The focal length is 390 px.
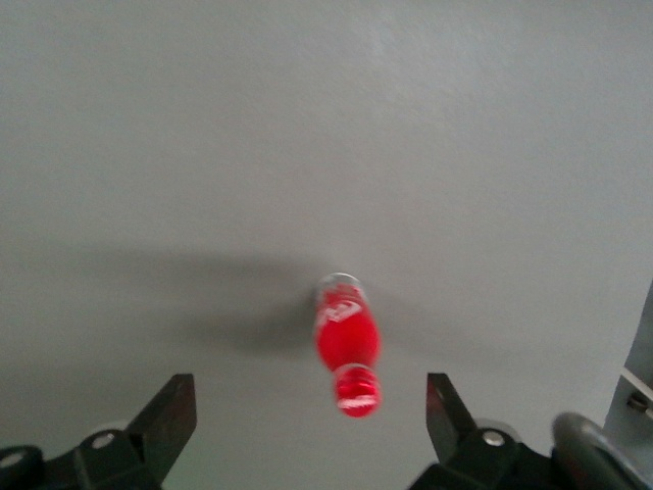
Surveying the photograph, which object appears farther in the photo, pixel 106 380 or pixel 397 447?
pixel 397 447

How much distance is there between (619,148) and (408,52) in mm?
241

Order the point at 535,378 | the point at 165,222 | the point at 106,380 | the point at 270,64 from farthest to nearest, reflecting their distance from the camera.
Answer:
the point at 535,378 → the point at 106,380 → the point at 165,222 → the point at 270,64

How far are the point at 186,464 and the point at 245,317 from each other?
199mm

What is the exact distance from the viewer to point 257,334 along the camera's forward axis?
421mm

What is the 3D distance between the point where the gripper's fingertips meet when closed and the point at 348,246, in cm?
25.7

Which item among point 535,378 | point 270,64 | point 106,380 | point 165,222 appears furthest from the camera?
point 535,378

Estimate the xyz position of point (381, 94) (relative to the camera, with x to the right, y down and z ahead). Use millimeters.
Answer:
(48, -144, 373)

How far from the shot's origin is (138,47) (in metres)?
0.350

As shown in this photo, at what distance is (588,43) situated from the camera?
375 mm

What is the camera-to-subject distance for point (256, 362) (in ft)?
1.406

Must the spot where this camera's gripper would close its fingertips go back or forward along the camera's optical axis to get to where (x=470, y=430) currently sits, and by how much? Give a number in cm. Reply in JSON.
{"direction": "back", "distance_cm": 5.3}

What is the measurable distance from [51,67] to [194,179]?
155 mm

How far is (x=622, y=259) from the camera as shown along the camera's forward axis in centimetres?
43.1

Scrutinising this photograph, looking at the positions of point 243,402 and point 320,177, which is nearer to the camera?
point 320,177

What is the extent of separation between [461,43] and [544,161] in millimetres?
145

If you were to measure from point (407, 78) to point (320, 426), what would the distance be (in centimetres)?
38.6

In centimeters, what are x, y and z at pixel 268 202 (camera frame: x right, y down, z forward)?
(-6.2, -4.2, 38.9)

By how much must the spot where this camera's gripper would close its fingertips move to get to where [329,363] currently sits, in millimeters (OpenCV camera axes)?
(8, 29, 120)

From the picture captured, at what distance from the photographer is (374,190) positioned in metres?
0.394

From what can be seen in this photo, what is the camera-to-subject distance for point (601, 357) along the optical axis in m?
0.460

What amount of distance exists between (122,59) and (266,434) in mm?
414

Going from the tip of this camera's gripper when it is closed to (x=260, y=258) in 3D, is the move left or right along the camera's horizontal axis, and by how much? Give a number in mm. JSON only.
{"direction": "left", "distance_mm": 62}

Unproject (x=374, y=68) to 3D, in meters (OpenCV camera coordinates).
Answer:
(0.041, -0.166, 0.368)

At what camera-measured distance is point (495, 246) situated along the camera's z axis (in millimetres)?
416

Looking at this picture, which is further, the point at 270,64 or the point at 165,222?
the point at 165,222

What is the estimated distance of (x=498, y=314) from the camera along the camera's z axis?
436 mm
